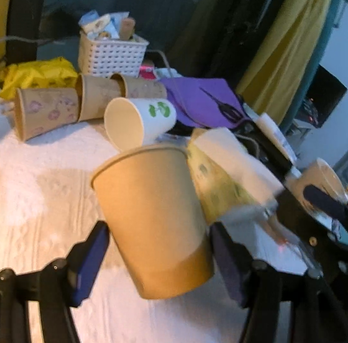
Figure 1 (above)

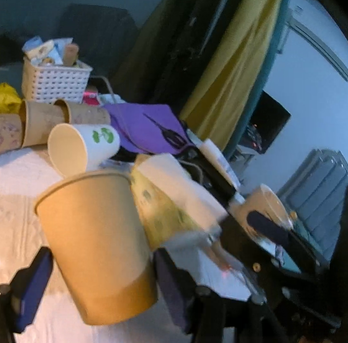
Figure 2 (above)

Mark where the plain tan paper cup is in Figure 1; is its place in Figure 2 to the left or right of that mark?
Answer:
left
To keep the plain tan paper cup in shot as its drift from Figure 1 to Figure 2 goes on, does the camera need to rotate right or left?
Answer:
left
